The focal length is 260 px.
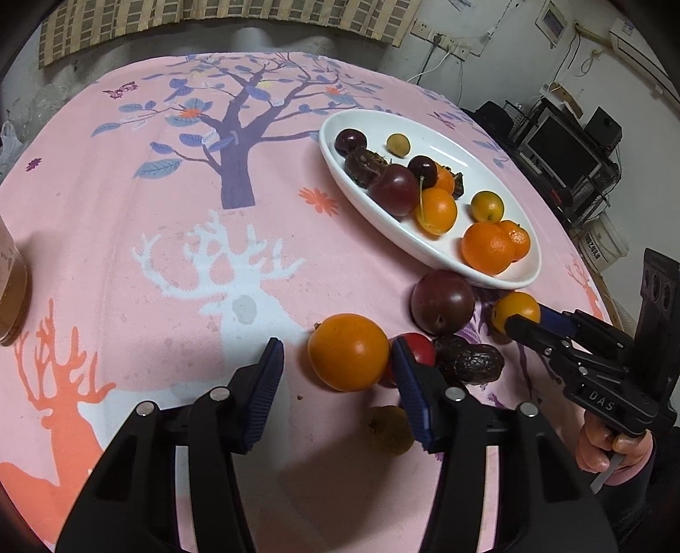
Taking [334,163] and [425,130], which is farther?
[425,130]

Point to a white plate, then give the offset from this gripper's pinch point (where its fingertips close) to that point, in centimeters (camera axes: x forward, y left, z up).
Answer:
(382, 217), offset (2.0, -2.8, 7.2)

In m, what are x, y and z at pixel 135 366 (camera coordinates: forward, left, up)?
(0.097, 0.100, -0.043)

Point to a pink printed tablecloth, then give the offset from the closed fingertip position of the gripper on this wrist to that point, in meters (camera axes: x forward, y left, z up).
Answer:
[148,263], offset (-0.004, 0.111, 0.044)

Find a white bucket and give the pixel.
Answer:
(603, 244)

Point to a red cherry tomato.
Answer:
(418,346)

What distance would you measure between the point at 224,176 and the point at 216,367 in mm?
142

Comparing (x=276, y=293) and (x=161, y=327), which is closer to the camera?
(x=161, y=327)

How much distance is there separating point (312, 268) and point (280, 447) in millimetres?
103

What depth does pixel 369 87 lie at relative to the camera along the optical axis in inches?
16.80

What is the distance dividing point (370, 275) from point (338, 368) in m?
0.08

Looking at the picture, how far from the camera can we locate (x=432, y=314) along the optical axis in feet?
0.48

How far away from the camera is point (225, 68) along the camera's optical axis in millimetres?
307

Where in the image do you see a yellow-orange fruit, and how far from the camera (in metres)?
(516, 308), 0.157 metres

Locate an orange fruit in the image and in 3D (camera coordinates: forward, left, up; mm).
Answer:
[348,352], at (106, -5, -30)

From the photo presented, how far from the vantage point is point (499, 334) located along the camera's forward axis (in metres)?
0.18

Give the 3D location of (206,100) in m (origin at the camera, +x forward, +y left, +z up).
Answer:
(0.238, 0.161, 0.223)

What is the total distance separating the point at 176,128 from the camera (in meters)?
0.20

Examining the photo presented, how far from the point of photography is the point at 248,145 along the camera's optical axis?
20.7cm

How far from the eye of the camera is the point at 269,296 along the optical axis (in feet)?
0.47

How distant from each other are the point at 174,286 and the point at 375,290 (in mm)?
121

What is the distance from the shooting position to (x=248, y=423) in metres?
0.07

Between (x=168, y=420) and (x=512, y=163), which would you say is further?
(x=512, y=163)
